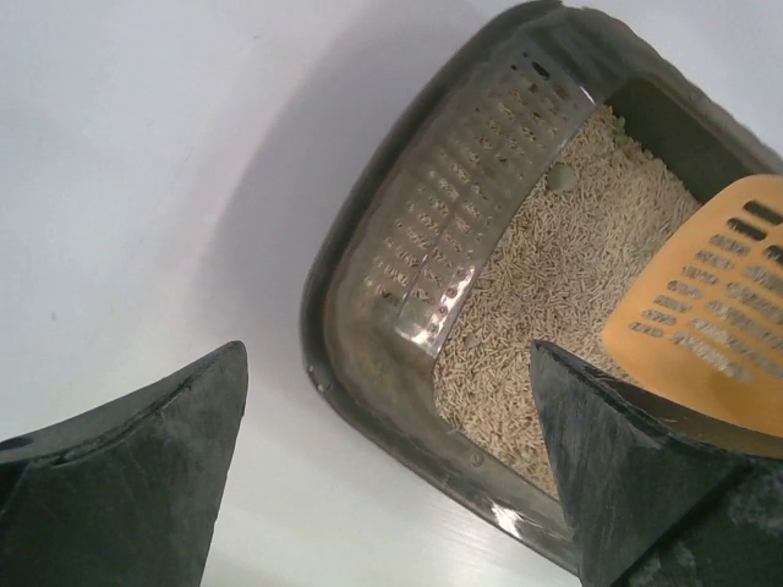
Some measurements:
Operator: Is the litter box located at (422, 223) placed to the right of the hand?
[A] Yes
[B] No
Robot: A
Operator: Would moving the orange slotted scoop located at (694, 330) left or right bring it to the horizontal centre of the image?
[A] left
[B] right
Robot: A
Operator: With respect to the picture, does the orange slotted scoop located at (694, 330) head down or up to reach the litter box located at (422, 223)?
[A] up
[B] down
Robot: A
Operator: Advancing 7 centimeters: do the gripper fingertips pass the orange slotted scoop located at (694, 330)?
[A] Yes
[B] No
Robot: A
